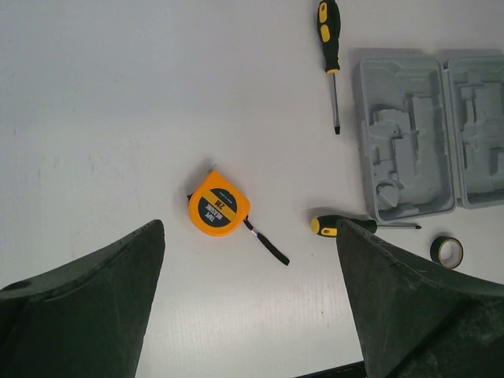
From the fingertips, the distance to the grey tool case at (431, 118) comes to thirty-six centimetres.
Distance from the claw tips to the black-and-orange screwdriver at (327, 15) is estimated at thirty-one centimetres.
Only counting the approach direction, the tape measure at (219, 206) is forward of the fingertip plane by eleven centimetres.
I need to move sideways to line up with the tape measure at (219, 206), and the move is three centimetres left.
